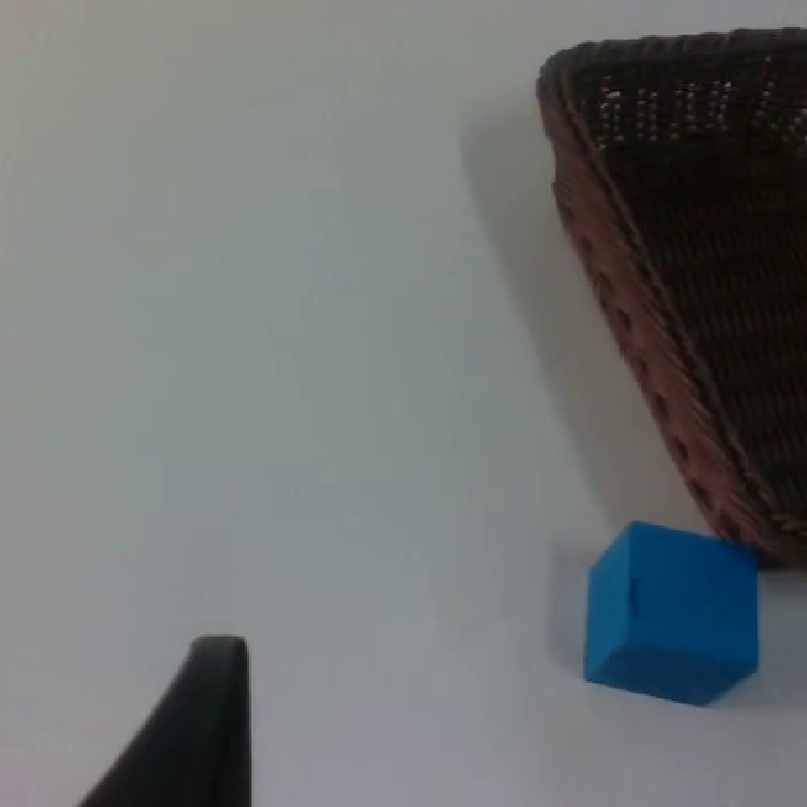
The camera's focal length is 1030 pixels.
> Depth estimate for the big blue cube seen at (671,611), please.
Depth: 0.379 metres.
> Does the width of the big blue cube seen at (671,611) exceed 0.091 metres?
no
